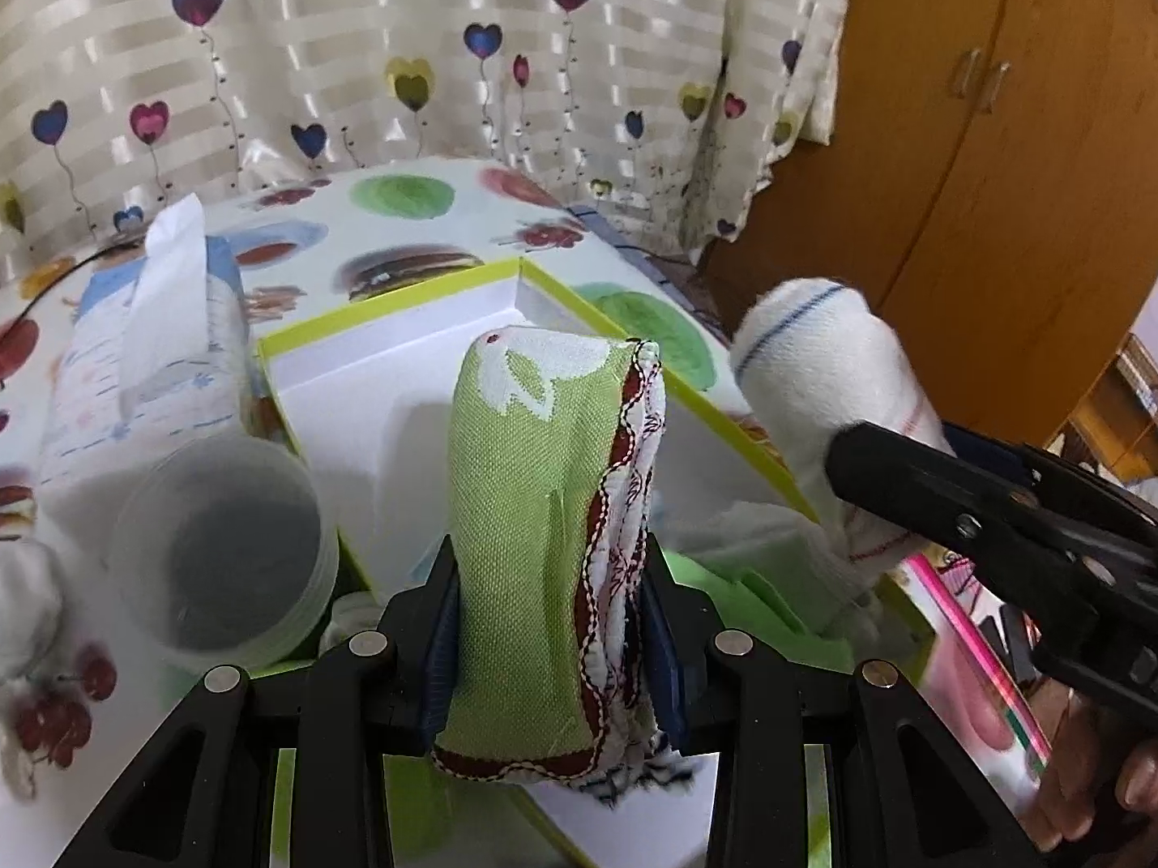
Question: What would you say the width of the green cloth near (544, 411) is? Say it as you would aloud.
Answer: Four centimetres.

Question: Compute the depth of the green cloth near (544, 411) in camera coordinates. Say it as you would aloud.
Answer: Twelve centimetres.

